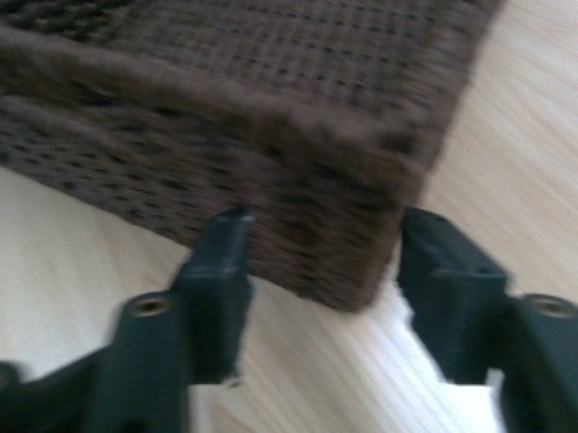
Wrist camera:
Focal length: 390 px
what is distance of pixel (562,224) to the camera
18.1cm
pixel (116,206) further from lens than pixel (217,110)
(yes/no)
yes
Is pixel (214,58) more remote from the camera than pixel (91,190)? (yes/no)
yes
